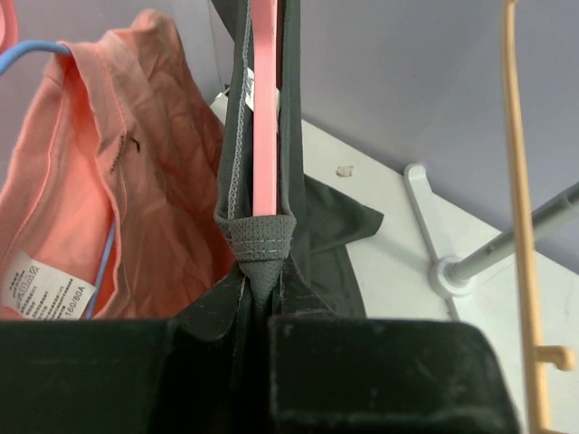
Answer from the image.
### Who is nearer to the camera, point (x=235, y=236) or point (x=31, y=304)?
Point (x=235, y=236)

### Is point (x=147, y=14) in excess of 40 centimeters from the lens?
No

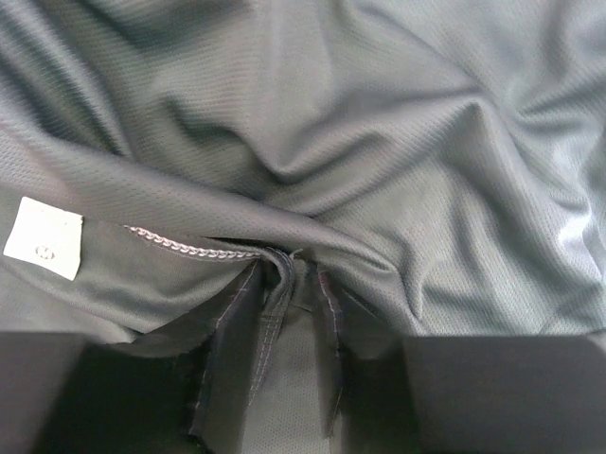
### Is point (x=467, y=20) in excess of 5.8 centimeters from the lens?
Yes

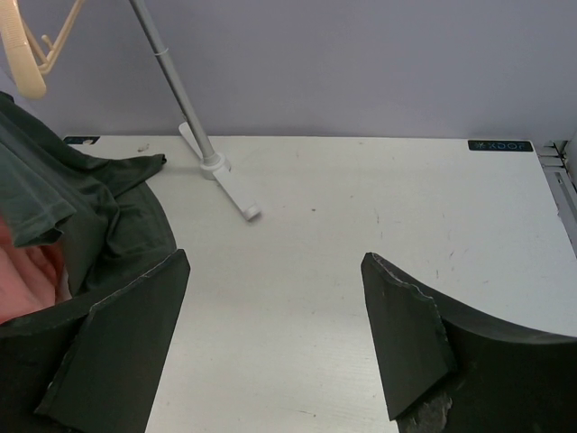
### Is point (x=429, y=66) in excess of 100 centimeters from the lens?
No

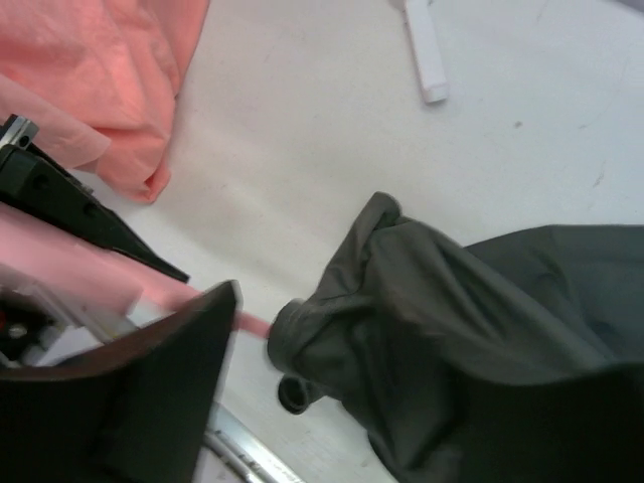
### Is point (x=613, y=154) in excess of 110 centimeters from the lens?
No

